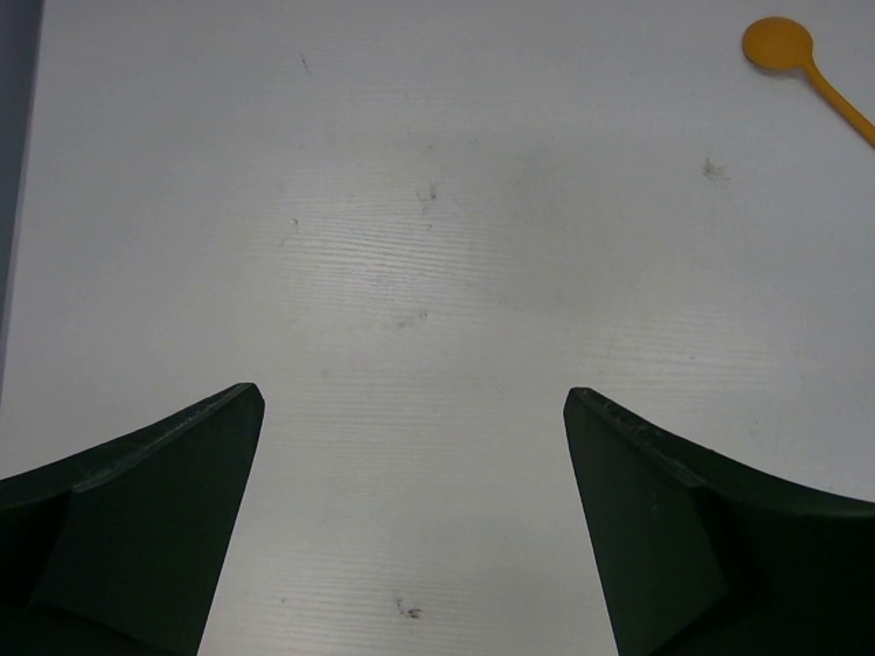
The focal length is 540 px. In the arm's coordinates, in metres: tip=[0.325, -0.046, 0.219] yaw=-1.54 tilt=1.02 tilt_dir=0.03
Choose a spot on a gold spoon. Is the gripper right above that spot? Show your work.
Gold spoon: pixel (775, 44)
Going straight down, the gripper lands at: (421, 405)
Offset right in the image ≈ 0.242 m
Offset up in the image ≈ 0.247 m
Image right, in the arm's axes = (cos(yaw), sin(yaw)) = (cos(-1.54), sin(-1.54)) = (0.031, -1.000)
Image up, in the arm's axes = (-sin(yaw), cos(yaw)) = (1.000, 0.031)
Move = offset right × image right + offset up × image up = 0.242 × (0.031, -1.000) + 0.247 × (1.000, 0.031) = (0.255, -0.234) m
Goal = tip + move = (0.325, -0.046) + (0.255, -0.234) = (0.580, -0.280) m
Distance to move = √(0.255² + (-0.234)²) = 0.346 m
Lined up (within 0.02 m)? 0.346 ≥ 0.02, so no
